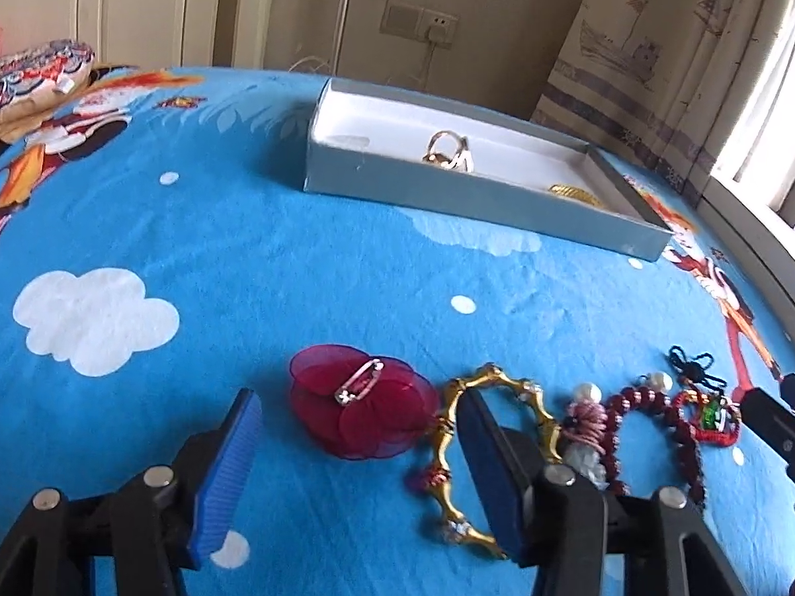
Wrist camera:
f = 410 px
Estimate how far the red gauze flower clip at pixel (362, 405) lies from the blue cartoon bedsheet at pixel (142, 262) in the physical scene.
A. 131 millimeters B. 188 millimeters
A. 131 millimeters
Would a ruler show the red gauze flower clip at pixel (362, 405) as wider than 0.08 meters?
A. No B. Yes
A. No
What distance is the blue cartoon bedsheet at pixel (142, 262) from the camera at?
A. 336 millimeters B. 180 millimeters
B. 180 millimeters
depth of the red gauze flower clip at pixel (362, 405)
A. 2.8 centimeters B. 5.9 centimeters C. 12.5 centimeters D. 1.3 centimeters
C. 12.5 centimeters
